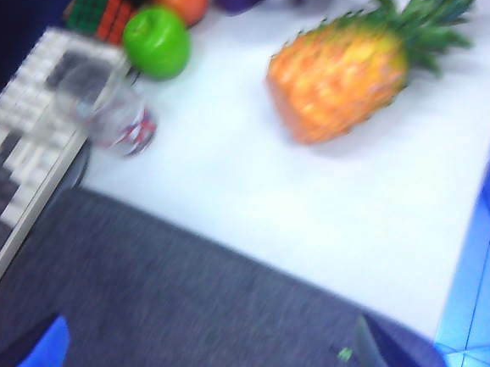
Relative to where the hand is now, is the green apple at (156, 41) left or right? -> left
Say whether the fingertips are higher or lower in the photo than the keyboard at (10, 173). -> lower
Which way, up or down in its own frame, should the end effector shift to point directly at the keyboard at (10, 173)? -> down
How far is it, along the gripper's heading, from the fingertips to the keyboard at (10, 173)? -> 0.316 meters
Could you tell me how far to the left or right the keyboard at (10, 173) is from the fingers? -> left by 0.264 meters
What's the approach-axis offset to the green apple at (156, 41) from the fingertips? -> 0.395 meters
